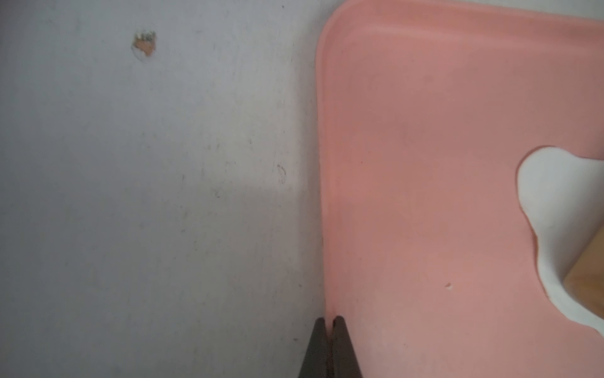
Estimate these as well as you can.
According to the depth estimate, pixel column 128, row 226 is 92 millimetres from the camera.
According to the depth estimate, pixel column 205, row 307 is 94 millimetres from the camera.
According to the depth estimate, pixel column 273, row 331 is 98 millimetres from the camera.
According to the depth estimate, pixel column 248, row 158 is 102 millimetres from the camera.
